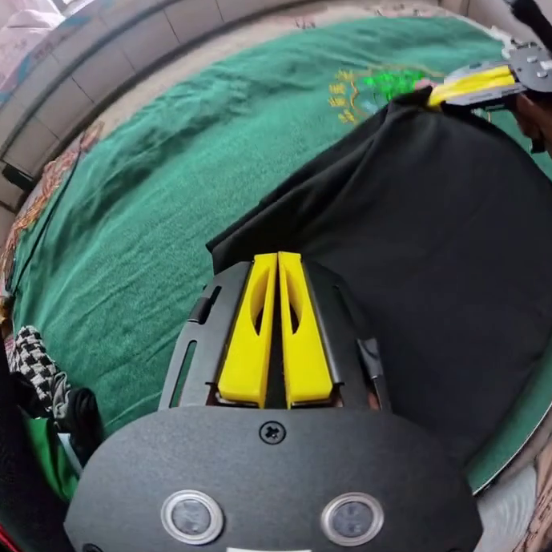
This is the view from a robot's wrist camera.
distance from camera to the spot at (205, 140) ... 0.351 m
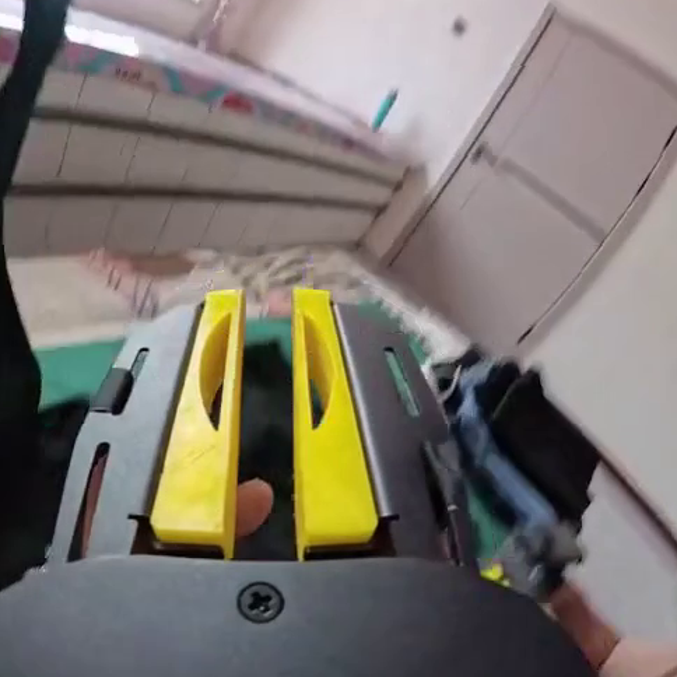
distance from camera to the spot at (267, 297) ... 1.036 m
